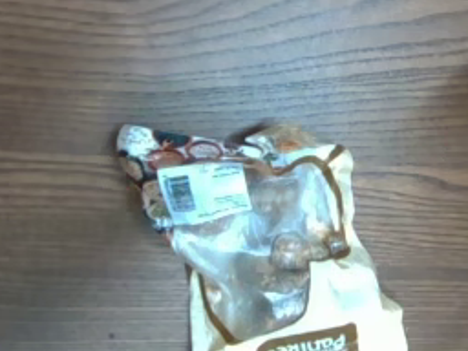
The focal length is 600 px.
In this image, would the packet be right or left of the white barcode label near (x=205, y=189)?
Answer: right
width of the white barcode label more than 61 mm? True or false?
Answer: false
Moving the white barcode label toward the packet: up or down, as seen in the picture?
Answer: down
